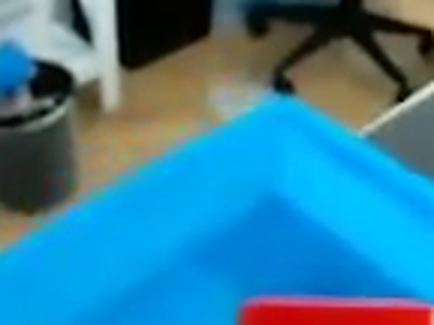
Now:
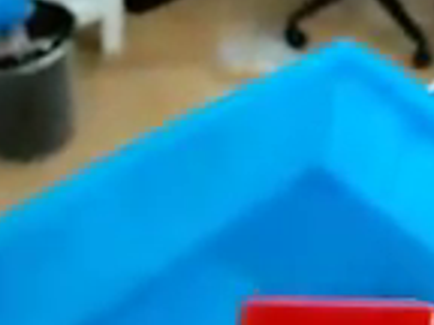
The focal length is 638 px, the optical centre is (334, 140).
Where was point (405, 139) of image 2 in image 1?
[338, 173]
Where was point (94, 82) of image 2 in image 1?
[95, 136]
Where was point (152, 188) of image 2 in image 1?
[148, 212]
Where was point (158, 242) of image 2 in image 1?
[155, 254]
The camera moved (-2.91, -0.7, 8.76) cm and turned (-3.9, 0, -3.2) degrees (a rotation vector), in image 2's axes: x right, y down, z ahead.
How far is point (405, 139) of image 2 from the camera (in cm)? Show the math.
Match in image 1: (338, 173)
Lens distortion: small
Corrected for the turn = (338, 173) rotated by (3.9, 0, 3.2) degrees = (337, 130)
Parallax in x = 337 - 405 = -68 px
Pixels from centre = 337 - 334 = 3 px
Depth = (focal length * move right - pixels from centre * move ahead) / parallax = (638 * (-2.91) - 3 * 8.76) / (-68) = (-1856.58 - 26.28) / (-68) = -1882.86 / (-68) = 27.7 cm
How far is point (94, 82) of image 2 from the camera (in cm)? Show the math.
Match in image 1: (95, 136)
Lens distortion: too large to triangulate
Estimated depth: about 140.1 cm
